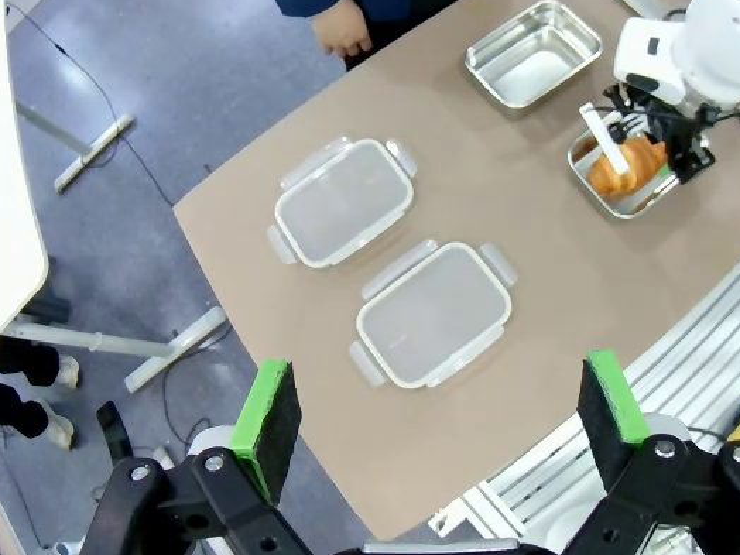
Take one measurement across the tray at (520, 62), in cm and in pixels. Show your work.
Physical size ≈ 12.4 cm
Edges: (507, 21), (558, 85)
Apparent size = √((558 − 507)² + (85 − 21)²) = 82 px
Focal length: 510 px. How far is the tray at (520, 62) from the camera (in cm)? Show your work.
Depth = focal length × physical size ÷ apparent size = 510 × 12.4 ÷ 82 = 77.1 cm
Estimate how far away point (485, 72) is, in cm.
75.1
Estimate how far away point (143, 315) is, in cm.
166.1
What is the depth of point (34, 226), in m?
0.775
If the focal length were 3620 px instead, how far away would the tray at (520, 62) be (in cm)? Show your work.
Depth = focal length × physical size ÷ apparent size = 3620 × 12.4 ÷ 82 = 547.4 cm
